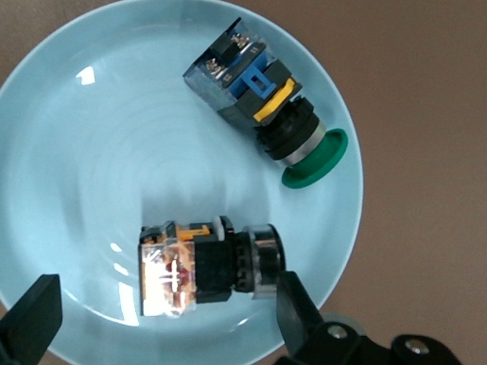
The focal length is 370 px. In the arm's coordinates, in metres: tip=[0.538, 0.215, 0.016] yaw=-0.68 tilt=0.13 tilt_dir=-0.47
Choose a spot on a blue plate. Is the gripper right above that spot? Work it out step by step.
Blue plate: pixel (59, 166)
Spot straight below the gripper: (171, 280)
Error right in the image ≈ -0.051 m
Error up in the image ≈ 0.051 m
Image right, in the arm's axes = (cos(yaw), sin(yaw)) = (cos(-0.68), sin(-0.68)) = (0.778, -0.629)
Image up, in the arm's axes = (-sin(yaw), cos(yaw)) = (0.629, 0.778)
Move = error right · image right + error up · image up = -0.051 · (0.778, -0.629) + 0.051 · (0.629, 0.778) = (-0.008, 0.072) m
New position = tip + move = (0.538, 0.215) + (-0.008, 0.072) = (0.530, 0.287) m
Length of the move = √((-0.008)² + 0.072²) = 0.072 m
Lined up (within 0.02 m)? 0.072 ≥ 0.02, so no
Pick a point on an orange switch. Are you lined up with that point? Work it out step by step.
Orange switch: pixel (196, 266)
Spot straight below the gripper: (171, 280)
Error right in the image ≈ 0.012 m
Error up in the image ≈ 0.008 m
Image right, in the arm's axes = (cos(yaw), sin(yaw)) = (cos(-0.68), sin(-0.68)) = (0.778, -0.629)
Image up, in the arm's axes = (-sin(yaw), cos(yaw)) = (0.629, 0.778)
Move = error right · image right + error up · image up = 0.012 · (0.778, -0.629) + 0.008 · (0.629, 0.778) = (0.014, -0.001) m
New position = tip + move = (0.538, 0.215) + (0.014, -0.001) = (0.552, 0.214) m
Length of the move = √(0.014² + (-0.001)²) = 0.014 m
Lined up (within 0.02 m)? 0.014 < 0.02, so yes
